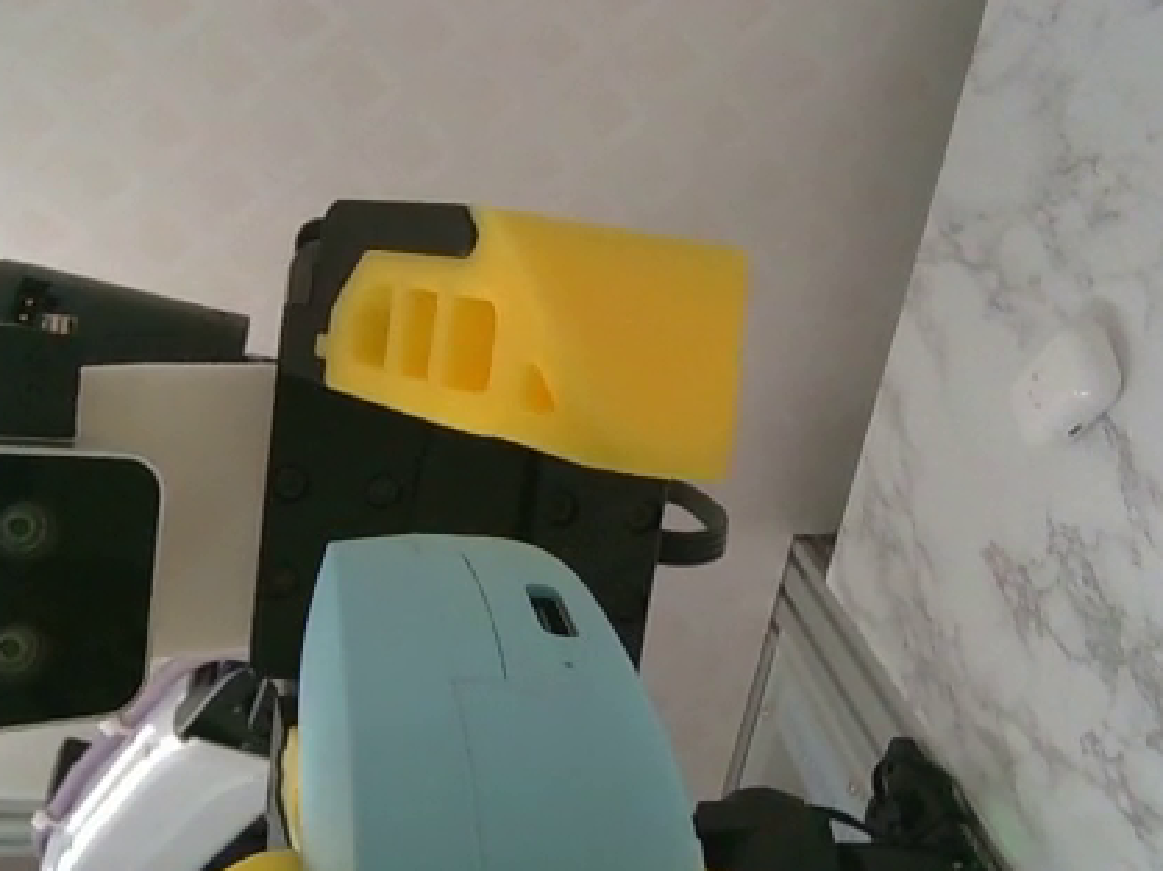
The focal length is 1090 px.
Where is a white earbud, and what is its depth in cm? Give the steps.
Position in the image: (1064, 379)
Edge pixels: (1021, 430), (1108, 344)
Size in pixels = sqrt((1108 - 1021)^2 + (430 - 344)^2) = 122 px
True size ≈ 5.3 cm
Depth = focal length * true size / size in pixels = 1090 * 5.3 / 122 = 47.4 cm
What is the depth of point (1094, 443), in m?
0.479
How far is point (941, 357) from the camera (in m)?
0.620
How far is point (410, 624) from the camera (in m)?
0.081
